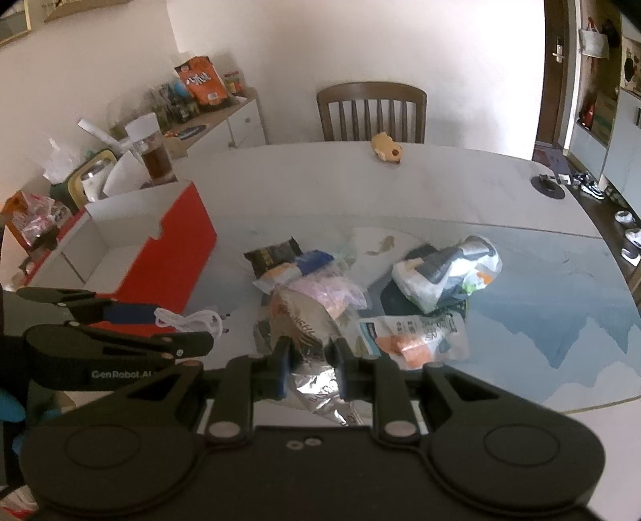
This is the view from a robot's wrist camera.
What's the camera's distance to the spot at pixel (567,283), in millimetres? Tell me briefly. Approximately 289 mm.
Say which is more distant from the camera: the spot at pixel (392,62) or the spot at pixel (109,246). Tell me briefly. That's the spot at pixel (392,62).
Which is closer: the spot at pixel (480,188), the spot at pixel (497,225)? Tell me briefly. The spot at pixel (497,225) is the nearer one.
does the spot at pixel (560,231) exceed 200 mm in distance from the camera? Yes
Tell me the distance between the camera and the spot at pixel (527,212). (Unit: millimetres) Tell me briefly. 393 mm or so.
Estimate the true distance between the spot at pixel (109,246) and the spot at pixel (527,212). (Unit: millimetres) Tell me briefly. That's roughly 761 mm.
